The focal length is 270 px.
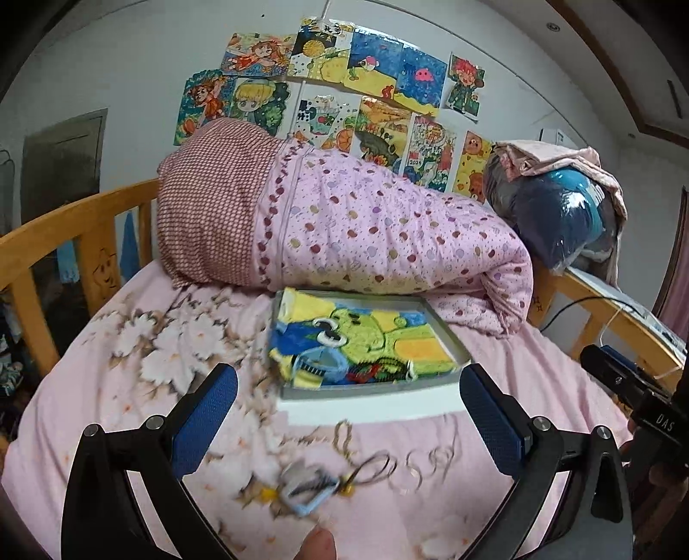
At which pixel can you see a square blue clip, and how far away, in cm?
[308, 486], 20.9 cm

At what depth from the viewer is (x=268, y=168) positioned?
50.5cm

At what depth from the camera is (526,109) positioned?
1.088 m

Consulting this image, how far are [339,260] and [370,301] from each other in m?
0.144

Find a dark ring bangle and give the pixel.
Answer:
(377,469)

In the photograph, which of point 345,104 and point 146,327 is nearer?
point 146,327

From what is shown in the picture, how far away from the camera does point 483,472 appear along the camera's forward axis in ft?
0.867

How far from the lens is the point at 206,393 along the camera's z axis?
0.081 meters

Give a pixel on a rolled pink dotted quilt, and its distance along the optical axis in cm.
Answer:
(344, 224), 51.6 cm

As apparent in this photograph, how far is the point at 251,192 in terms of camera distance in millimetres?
472

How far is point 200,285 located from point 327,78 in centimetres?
101.9

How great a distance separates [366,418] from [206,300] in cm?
39.3

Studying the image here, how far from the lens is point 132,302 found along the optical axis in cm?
38.2

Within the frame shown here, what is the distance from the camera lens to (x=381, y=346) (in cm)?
49.4

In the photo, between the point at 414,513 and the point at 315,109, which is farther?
the point at 315,109

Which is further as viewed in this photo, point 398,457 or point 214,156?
point 214,156

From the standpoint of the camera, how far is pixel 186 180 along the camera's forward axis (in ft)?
1.488

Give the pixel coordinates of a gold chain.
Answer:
(342, 435)

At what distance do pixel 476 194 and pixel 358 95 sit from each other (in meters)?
0.841

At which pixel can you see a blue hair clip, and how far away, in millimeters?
[321,364], 370 millimeters

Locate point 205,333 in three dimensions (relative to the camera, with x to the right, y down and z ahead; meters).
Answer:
(-0.246, 0.075, 0.414)

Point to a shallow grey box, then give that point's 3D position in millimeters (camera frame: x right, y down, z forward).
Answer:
[370, 390], at (35, 146, 367)

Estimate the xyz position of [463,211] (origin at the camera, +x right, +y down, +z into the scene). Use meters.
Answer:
(0.302, -0.203, 0.614)
